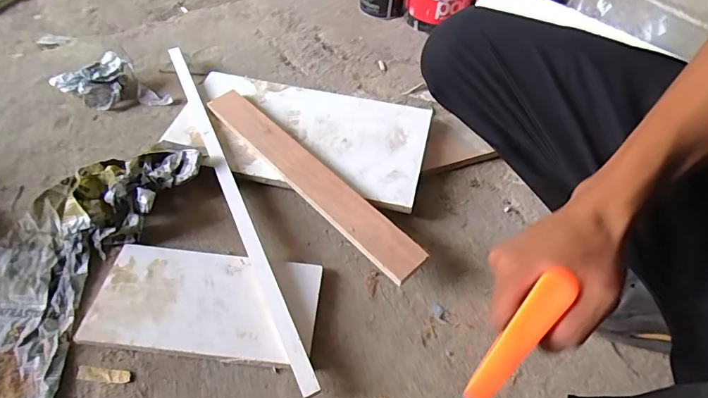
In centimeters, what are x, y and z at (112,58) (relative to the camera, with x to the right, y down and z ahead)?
(-44.2, -25.8, 78.1)

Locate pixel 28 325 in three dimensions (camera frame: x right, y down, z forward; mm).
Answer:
(-385, 150, 506)

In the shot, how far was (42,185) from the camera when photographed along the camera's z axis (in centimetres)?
64.5

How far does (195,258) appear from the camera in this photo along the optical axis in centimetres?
57.6

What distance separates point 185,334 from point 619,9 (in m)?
0.952

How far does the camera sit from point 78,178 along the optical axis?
61.9 centimetres

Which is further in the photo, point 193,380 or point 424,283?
point 424,283

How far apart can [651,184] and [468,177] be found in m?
0.444

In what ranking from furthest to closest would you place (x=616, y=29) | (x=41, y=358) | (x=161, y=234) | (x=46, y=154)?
(x=616, y=29) → (x=46, y=154) → (x=161, y=234) → (x=41, y=358)

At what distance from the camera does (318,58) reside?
92.9 centimetres

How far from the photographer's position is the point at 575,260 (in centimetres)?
26.9

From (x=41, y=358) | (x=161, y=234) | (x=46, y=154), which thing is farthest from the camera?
(x=46, y=154)

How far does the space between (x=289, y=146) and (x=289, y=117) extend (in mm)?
84

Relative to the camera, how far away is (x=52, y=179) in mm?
652

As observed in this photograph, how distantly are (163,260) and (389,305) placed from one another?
30.9 centimetres

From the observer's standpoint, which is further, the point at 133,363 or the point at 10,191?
the point at 10,191

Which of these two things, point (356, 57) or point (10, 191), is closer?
point (10, 191)

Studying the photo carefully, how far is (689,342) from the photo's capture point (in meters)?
0.303

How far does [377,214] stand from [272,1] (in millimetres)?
740

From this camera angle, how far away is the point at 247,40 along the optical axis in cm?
94.8

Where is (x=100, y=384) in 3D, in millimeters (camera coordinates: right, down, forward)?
(-286, 209, 481)

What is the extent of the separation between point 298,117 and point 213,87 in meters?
0.190

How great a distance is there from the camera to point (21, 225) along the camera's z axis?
1.931 feet
